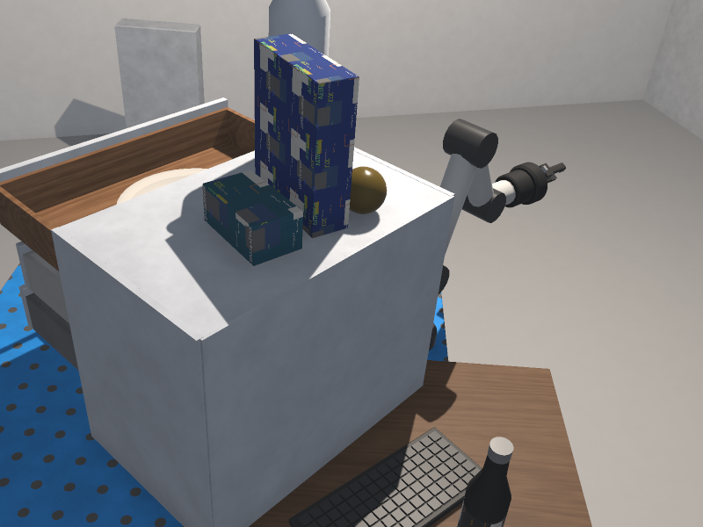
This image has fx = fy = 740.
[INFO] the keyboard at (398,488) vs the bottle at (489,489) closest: the bottle
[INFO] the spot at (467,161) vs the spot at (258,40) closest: the spot at (258,40)
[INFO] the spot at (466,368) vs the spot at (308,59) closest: the spot at (308,59)
